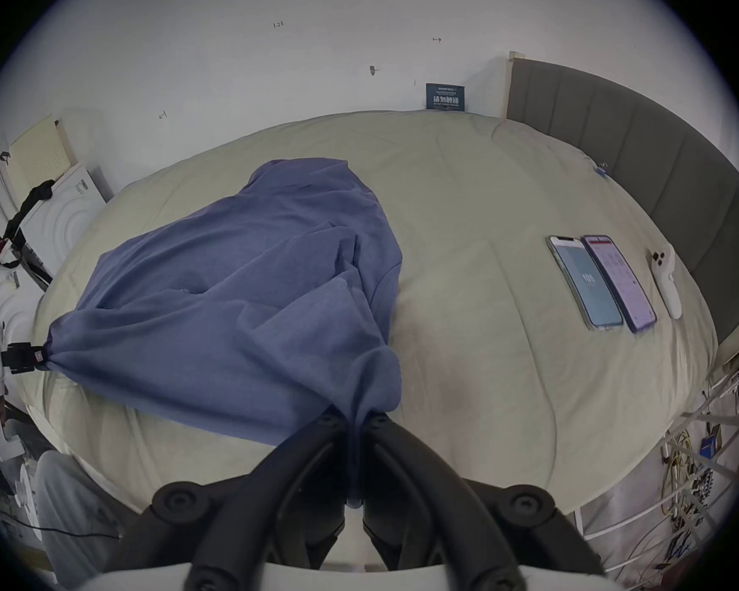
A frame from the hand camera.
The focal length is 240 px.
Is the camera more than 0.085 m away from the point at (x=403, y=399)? Yes.
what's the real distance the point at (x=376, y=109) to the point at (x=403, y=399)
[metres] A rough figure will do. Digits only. 1.07
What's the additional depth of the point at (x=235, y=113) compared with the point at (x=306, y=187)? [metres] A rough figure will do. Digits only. 0.45
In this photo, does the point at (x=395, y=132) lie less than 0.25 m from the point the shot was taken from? No.
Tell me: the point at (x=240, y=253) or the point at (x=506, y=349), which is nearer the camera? point at (x=506, y=349)
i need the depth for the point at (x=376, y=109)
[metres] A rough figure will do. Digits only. 0.81
